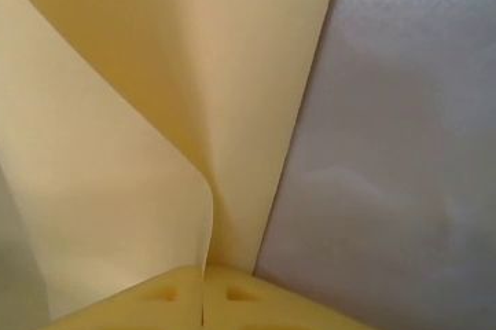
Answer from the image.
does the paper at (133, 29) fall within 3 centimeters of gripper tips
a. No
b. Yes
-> a.
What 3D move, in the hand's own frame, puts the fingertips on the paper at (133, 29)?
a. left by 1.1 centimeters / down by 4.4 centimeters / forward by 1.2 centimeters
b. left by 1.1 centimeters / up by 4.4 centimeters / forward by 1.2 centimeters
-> b.
